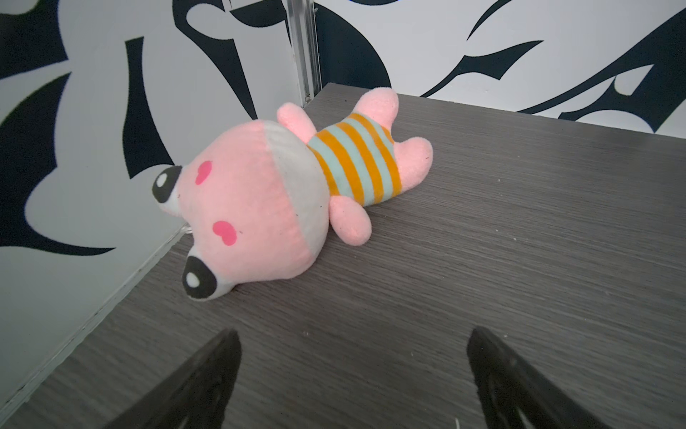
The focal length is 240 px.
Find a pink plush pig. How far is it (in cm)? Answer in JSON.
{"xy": [259, 200], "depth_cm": 13.7}
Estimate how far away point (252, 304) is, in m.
0.175
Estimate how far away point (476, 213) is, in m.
0.230
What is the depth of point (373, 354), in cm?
15.3
